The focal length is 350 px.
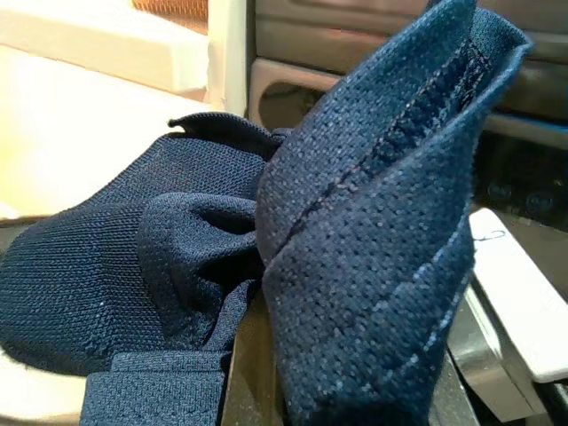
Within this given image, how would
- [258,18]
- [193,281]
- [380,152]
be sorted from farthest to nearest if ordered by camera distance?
[258,18], [193,281], [380,152]

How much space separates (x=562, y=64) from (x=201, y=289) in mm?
229

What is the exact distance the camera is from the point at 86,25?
0.29 meters

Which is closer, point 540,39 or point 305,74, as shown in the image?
point 540,39

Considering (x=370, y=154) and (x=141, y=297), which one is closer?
(x=370, y=154)

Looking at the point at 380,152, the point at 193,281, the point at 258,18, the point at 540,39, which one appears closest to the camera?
the point at 380,152

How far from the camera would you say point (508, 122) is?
0.22 metres

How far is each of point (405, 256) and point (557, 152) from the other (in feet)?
0.70

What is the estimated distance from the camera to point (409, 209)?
0.07 metres

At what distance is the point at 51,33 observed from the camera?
31.4 centimetres

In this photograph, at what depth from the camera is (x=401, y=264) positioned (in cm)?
6.4

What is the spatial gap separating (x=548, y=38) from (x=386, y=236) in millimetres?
208

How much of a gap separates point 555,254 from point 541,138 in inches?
3.21

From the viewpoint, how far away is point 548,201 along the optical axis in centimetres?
22.3

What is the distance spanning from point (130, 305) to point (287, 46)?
22.9cm

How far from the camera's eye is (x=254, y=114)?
302 millimetres

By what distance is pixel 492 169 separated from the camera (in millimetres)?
232

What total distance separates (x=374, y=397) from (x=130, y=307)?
0.09 m

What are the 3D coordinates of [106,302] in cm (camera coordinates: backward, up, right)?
(-11.6, -2.9, -5.9)

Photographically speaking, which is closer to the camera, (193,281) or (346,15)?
(193,281)

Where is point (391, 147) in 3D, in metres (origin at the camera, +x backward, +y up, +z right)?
(-0.071, 0.014, 0.023)

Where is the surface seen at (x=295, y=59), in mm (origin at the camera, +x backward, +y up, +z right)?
(-270, 123, 11)

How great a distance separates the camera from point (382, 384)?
0.199 ft
